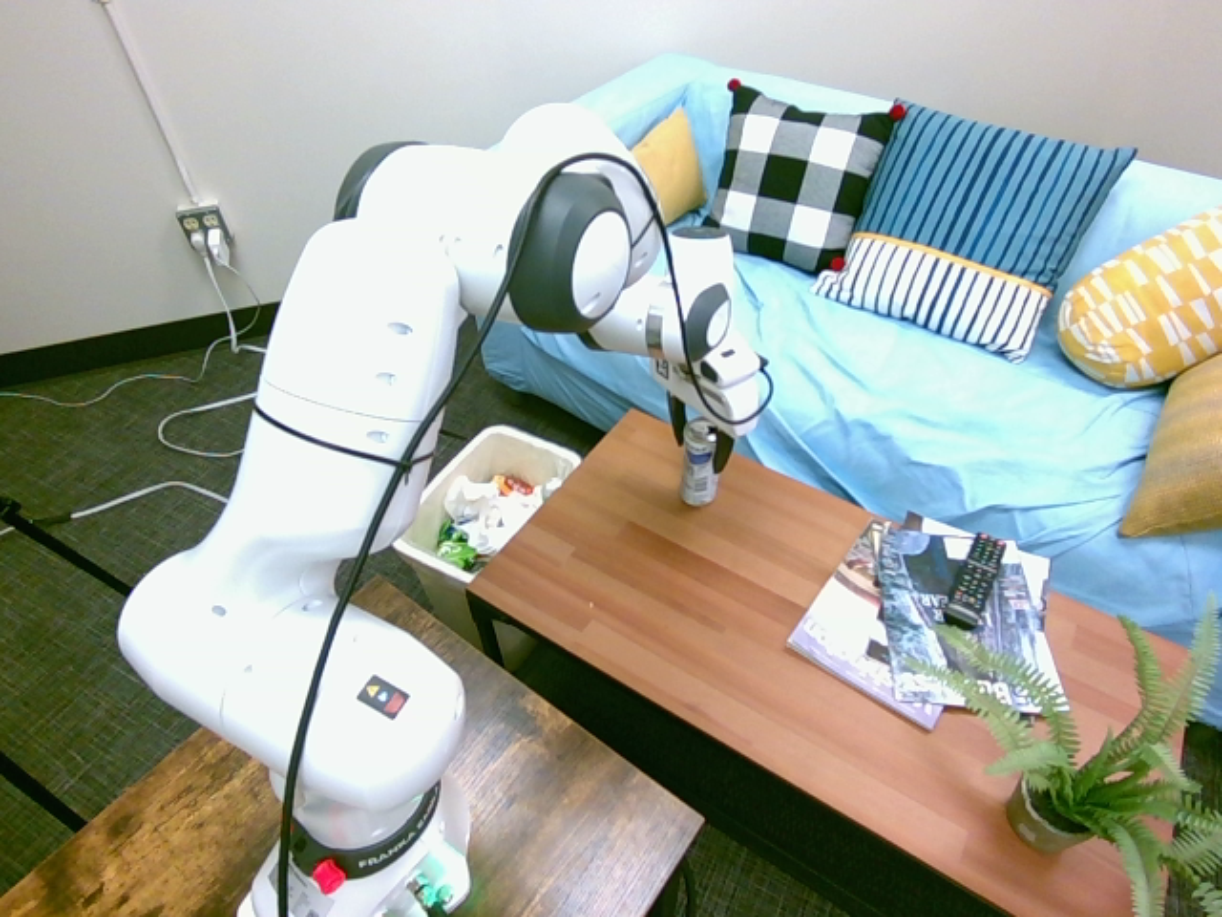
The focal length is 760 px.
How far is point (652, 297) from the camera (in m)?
0.87
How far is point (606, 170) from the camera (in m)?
0.56
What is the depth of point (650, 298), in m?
0.87
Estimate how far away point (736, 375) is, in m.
0.95
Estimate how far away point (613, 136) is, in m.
0.58
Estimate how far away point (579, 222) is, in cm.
47.0
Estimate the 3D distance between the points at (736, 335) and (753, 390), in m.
0.08
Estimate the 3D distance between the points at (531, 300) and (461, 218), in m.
0.07
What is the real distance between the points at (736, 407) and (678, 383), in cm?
12.8
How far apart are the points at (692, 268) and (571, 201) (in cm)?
42.3
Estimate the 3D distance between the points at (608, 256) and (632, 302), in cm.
39.7
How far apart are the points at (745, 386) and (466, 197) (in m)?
0.55
